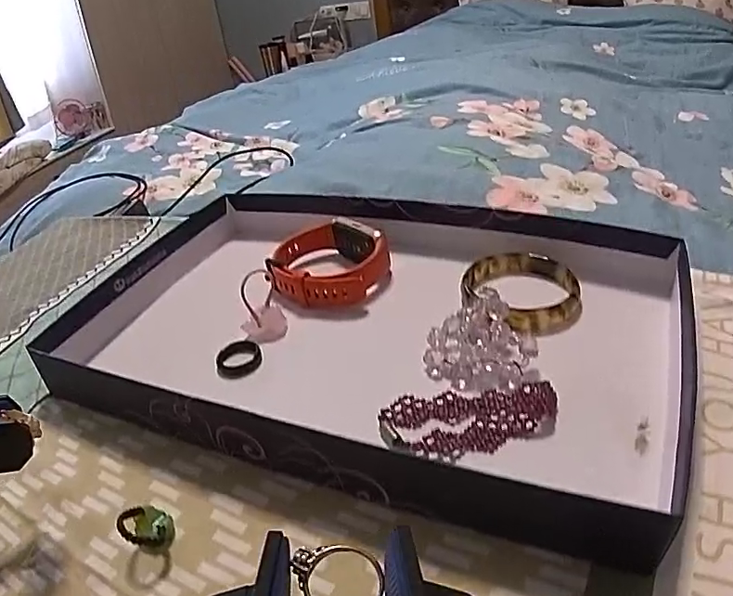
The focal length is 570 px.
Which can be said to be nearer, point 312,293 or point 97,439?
point 97,439

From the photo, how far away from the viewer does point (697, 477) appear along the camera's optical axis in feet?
0.595

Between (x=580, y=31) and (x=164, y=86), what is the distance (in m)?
1.884

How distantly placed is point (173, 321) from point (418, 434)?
0.169 meters

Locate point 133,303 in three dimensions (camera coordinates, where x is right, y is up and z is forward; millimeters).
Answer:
(-139, 1, 323)

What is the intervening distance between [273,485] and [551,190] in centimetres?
45.9

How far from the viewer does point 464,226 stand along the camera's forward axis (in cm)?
32.8

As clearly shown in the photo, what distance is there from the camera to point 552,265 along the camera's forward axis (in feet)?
0.982

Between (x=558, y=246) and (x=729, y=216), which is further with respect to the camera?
(x=729, y=216)

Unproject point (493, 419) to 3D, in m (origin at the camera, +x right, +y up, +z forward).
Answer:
(0.050, -0.046, 0.217)

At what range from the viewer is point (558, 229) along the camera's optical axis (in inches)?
11.95

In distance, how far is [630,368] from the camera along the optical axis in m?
0.236

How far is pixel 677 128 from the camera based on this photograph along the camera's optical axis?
85.2 centimetres

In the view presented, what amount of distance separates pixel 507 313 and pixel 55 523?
0.711ft

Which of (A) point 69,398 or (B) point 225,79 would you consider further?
(B) point 225,79

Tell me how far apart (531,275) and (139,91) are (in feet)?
8.455

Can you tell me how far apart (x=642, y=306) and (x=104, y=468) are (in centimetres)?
27.3

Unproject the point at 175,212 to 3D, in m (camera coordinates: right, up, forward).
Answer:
(-0.267, 0.129, 0.777)

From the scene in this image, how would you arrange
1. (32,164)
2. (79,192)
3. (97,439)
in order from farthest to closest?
(32,164)
(79,192)
(97,439)

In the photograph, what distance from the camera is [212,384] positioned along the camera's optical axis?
0.261 m

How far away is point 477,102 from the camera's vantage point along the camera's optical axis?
0.811 metres

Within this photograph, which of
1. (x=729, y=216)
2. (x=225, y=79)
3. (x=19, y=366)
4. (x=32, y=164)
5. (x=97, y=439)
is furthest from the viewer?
(x=225, y=79)

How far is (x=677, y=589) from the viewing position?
0.476 ft
